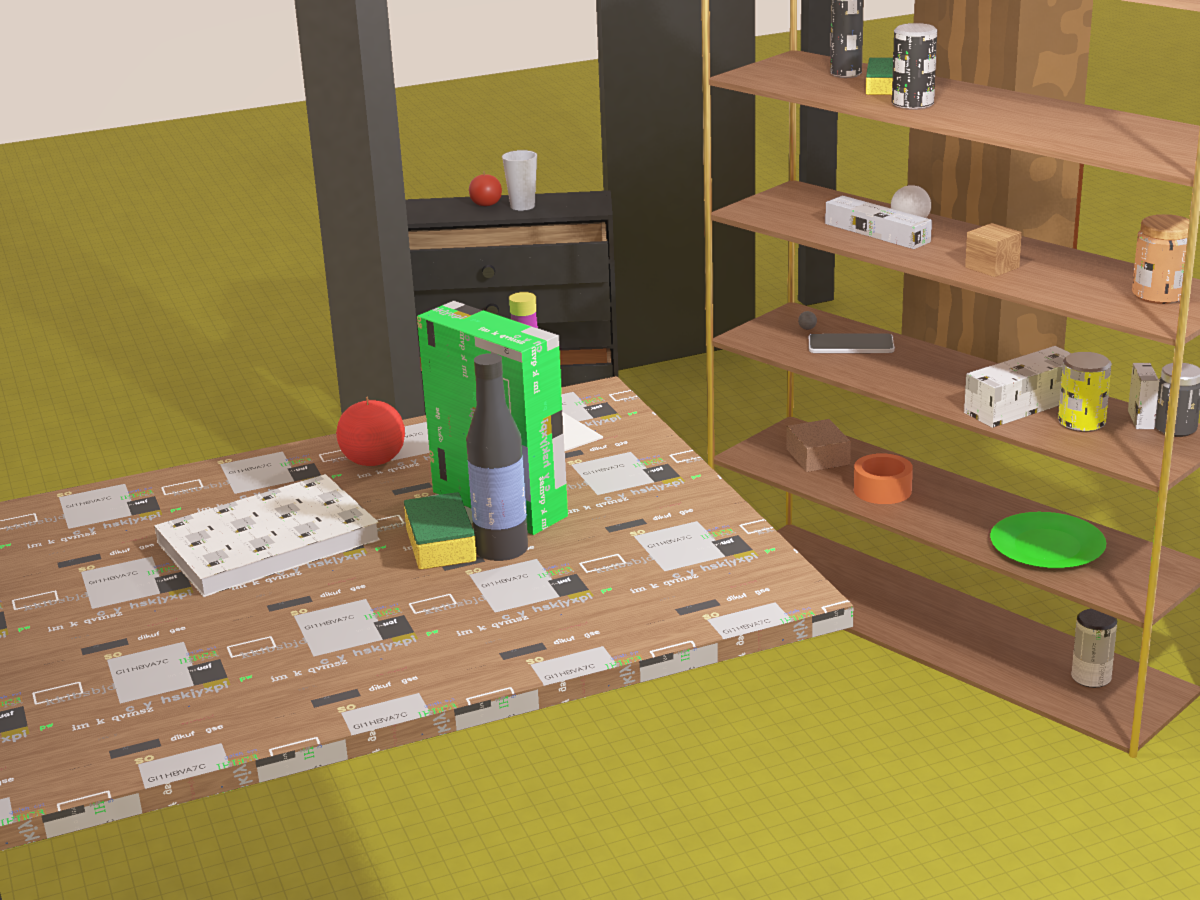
Give me the depth of the book located at (265, 534).
Options: 0.51 metres | 1.02 metres | 2.04 metres | 4.07 metres
2.04 metres
How much distance separates the camera from the bottle located at (495, 468)?
Options: 9.29 metres | 20.23 metres | 4.27 metres | 1.96 metres
1.96 metres
the camera and the box located at (524, 398) less than 2.7 metres apart?
Options: No | Yes
Yes
Need depth of the sponge located at (439, 530) from the camera.
Options: 3.74 metres | 2.00 metres
2.00 metres
What's the length of the vector from the book located at (265, 534) to the bottle located at (495, 468)?
Options: 0.47 metres | 0.17 metres | 0.28 metres | 0.10 metres
0.28 metres
Please determine how far apart the spot at pixel (529, 332) and the sponge located at (439, 530) are.
Options: 0.34 metres | 0.24 metres | 0.17 metres
0.24 metres
farther from camera: the spot at pixel (561, 413) or the spot at pixel (319, 43)?
Options: the spot at pixel (561, 413) | the spot at pixel (319, 43)
the spot at pixel (319, 43)
